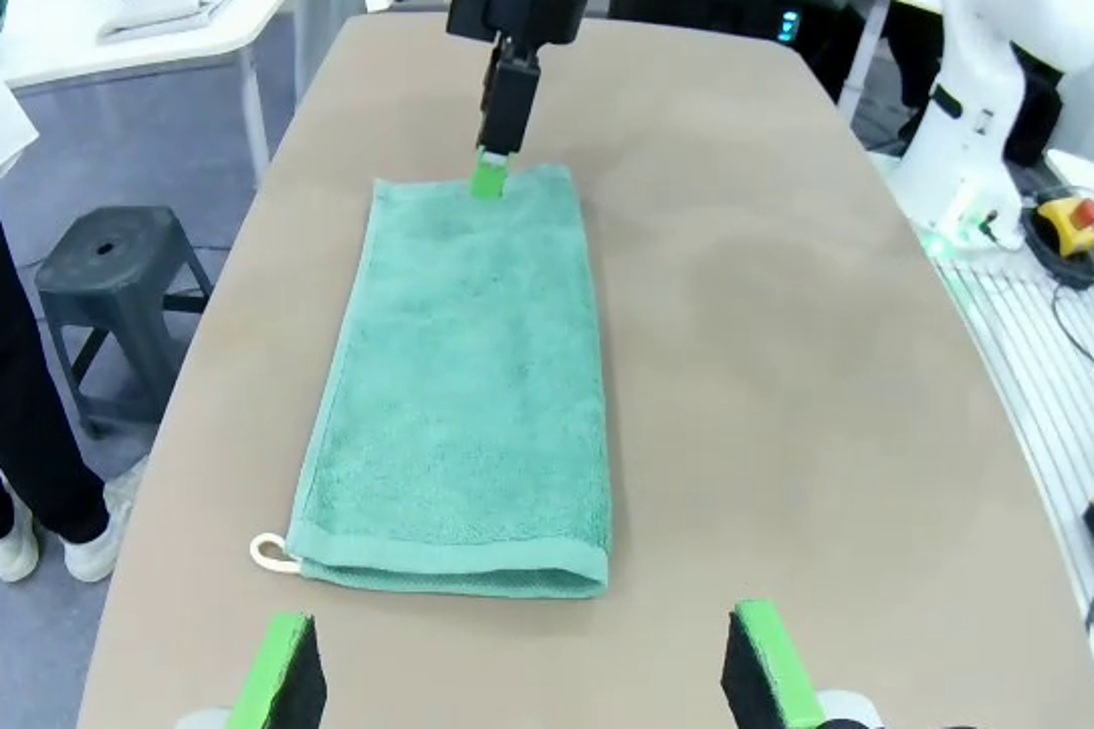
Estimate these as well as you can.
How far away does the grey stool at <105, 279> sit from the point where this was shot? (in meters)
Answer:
1.189 meters or so.
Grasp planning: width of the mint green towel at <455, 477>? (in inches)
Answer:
Looks like 6.7 inches.
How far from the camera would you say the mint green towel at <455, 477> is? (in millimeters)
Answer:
That's 411 millimeters.
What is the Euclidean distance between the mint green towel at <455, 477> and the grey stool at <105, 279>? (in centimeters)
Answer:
Looks like 111.2 centimeters.
